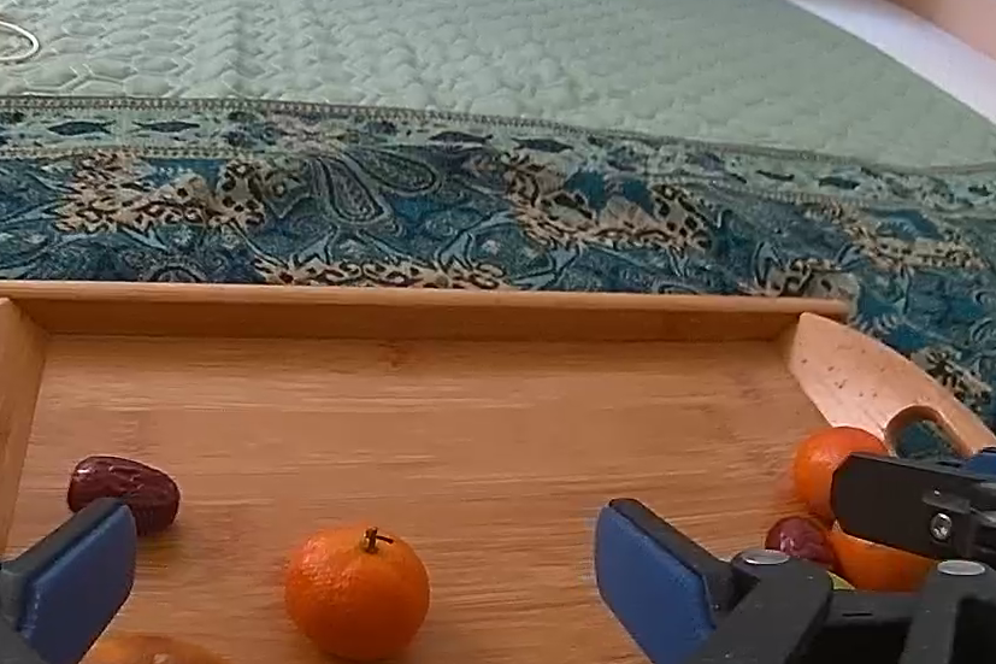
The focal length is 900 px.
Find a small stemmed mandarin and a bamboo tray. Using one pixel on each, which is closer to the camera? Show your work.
Small stemmed mandarin: pixel (358, 593), depth ≈ 20.8 cm
Bamboo tray: pixel (412, 305), depth ≈ 33.5 cm
Compare the depths: 20.8 < 33.5
Closer: small stemmed mandarin
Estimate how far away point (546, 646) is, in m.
0.228
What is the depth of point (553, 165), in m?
0.490
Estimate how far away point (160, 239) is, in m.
0.393
